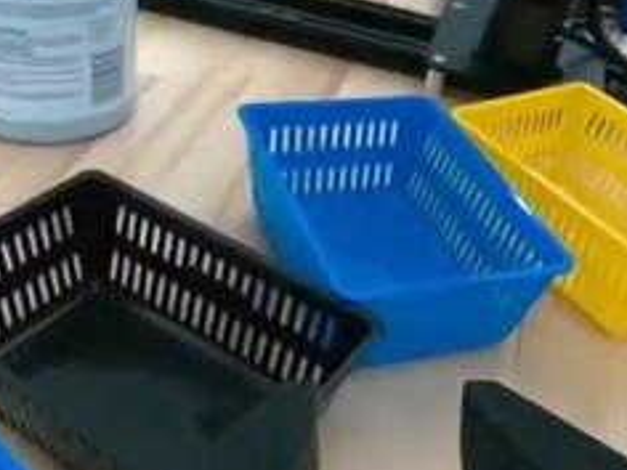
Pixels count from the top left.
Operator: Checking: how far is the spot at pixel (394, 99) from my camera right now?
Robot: 467 mm
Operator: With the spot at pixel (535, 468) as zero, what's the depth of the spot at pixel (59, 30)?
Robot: 377 mm
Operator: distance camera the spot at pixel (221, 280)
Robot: 364 mm
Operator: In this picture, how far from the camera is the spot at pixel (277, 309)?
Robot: 353 mm
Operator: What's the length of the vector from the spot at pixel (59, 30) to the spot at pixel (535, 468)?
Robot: 427 mm
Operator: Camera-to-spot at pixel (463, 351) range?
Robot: 402 mm
